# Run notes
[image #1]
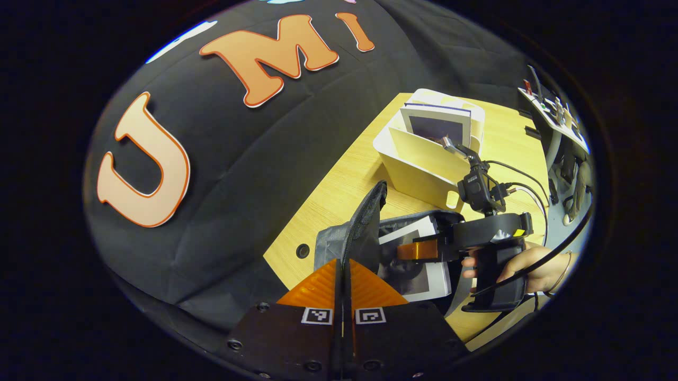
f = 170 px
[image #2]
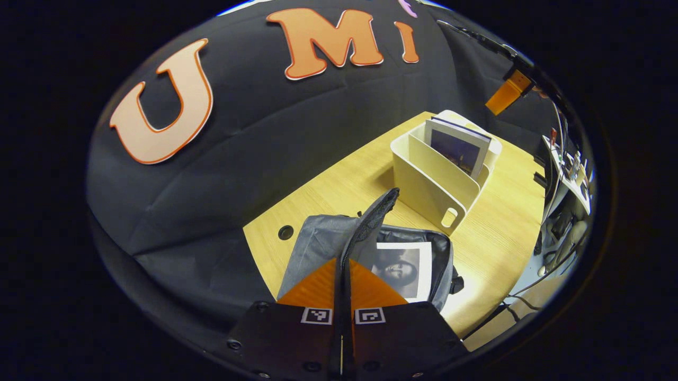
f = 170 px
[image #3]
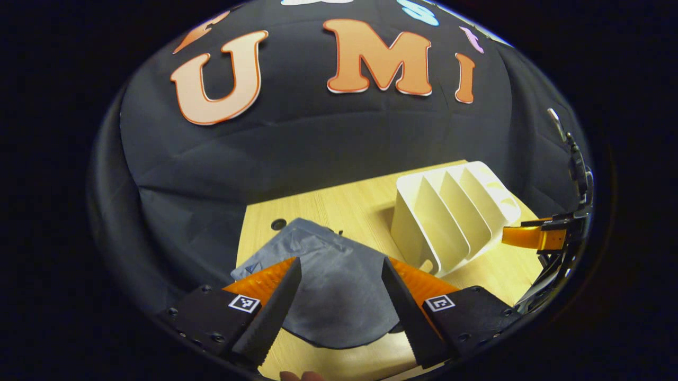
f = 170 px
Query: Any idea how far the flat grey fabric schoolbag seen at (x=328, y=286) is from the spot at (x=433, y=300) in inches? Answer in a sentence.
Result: The straight-line distance between the flat grey fabric schoolbag seen at (x=328, y=286) and the spot at (x=433, y=300) is 12.3 inches.
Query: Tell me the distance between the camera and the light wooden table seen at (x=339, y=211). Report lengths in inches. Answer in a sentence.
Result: The distance from the camera to the light wooden table seen at (x=339, y=211) is 21.6 inches.
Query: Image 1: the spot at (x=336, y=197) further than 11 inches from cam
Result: yep
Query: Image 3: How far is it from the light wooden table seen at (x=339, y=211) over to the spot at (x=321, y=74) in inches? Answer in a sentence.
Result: The estimated distance from the spot at (x=321, y=74) to the light wooden table seen at (x=339, y=211) is 18.5 inches.
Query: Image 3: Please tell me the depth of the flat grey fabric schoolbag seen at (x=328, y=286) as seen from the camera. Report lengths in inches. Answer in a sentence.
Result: From where the picture was taken, the flat grey fabric schoolbag seen at (x=328, y=286) is about 12.6 inches away.
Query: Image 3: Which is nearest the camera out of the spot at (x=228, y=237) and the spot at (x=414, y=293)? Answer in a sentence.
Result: In the depth comparison of the spot at (x=228, y=237) and the spot at (x=414, y=293), the closer one is the spot at (x=414, y=293).
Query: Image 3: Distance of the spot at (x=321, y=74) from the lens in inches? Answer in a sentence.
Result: Measured from the camera, the spot at (x=321, y=74) is 13.0 inches away.
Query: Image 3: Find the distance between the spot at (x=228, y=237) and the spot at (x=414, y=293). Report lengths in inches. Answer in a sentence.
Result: The segment joining the spot at (x=228, y=237) and the spot at (x=414, y=293) has a length of 26.2 inches.
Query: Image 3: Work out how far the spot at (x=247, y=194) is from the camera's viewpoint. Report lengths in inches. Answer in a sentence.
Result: The spot at (x=247, y=194) has a depth from the camera of 22.0 inches.
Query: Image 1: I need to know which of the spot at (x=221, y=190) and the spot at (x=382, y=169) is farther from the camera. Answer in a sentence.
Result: As for the spot at (x=221, y=190) and the spot at (x=382, y=169), the farther away is the spot at (x=382, y=169).
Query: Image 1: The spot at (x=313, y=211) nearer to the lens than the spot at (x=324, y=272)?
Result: nope
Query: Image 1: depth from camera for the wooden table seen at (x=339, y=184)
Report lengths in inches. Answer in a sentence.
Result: The wooden table seen at (x=339, y=184) sits 23.6 inches from the camera.
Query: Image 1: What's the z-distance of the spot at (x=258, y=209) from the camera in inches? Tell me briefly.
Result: The spot at (x=258, y=209) is at a depth of 18.2 inches.
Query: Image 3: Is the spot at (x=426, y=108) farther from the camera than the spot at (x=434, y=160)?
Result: nope
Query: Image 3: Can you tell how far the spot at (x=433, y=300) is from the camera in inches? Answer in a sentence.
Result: Along the camera's viewing axis, the spot at (x=433, y=300) is 2.5 inches out.
